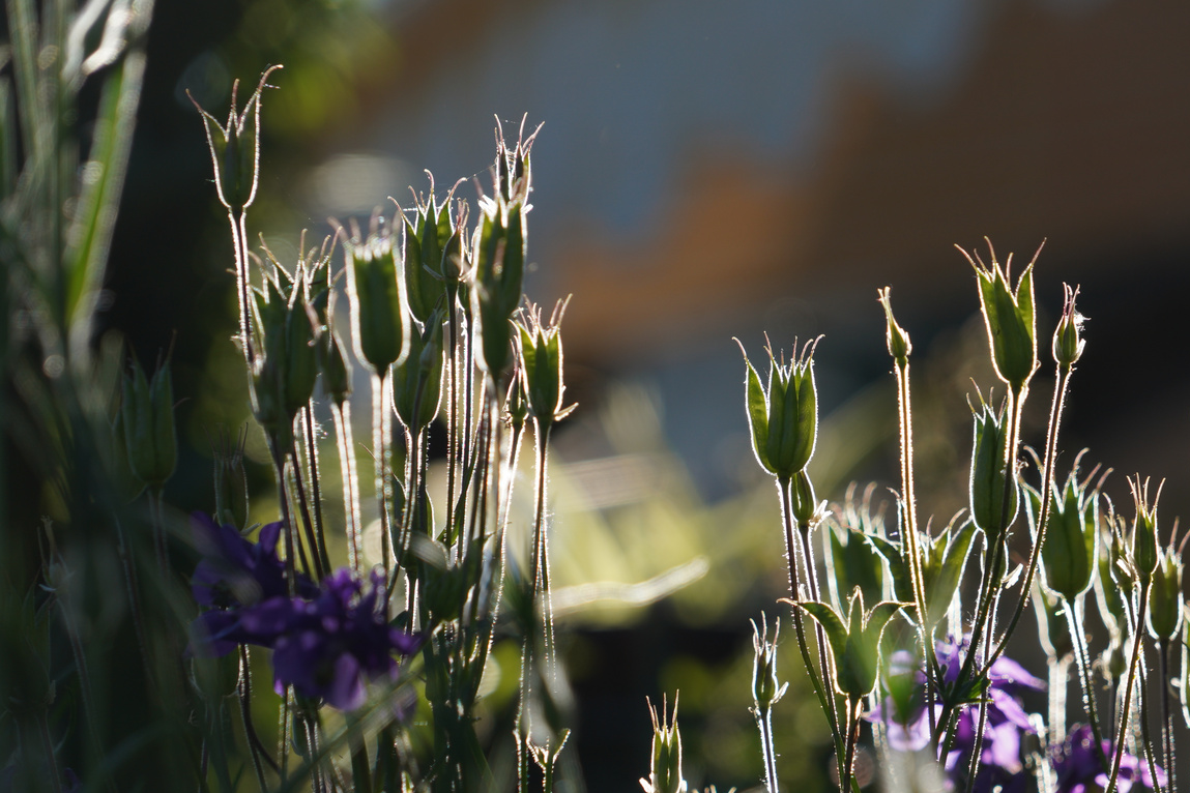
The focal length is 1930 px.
Along its longest axis, the columbine seed pod at (x=1009, y=319) measures 2.7 centimetres.
A gripper closing on the columbine seed pod at (x=1009, y=319) needs an opening of about 1.0 centimetres.
Relative to the camera, the purple flower at (x=330, y=639) sits at a depth of 33.1 centimetres.
